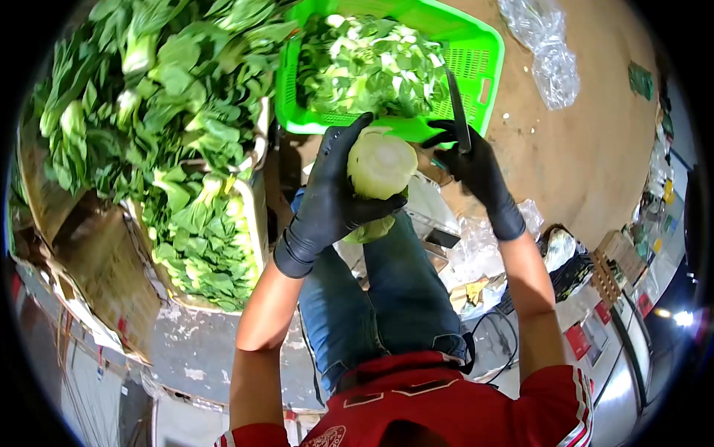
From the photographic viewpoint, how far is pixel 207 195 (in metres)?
0.453

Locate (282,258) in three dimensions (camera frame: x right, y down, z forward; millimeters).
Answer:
(-78, 38, 238)

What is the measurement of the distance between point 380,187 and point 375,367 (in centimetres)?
31.8

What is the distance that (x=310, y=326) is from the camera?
1.637ft

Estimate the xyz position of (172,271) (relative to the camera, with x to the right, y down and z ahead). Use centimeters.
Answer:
(-72.4, 18.9, 68.3)

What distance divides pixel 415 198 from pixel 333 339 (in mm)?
626

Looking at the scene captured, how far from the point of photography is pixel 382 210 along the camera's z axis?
20.6 cm

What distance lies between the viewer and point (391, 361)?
336mm

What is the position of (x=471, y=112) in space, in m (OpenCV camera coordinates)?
(0.450, -0.427, 0.718)

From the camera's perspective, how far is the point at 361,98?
70.6cm

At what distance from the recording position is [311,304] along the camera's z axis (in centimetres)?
51.8

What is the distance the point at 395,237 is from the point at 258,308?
1.240 ft

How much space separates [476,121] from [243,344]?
0.881 meters

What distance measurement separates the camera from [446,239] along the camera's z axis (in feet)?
3.060

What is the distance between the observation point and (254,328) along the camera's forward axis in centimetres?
25.7

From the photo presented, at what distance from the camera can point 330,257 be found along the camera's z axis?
25.76 inches
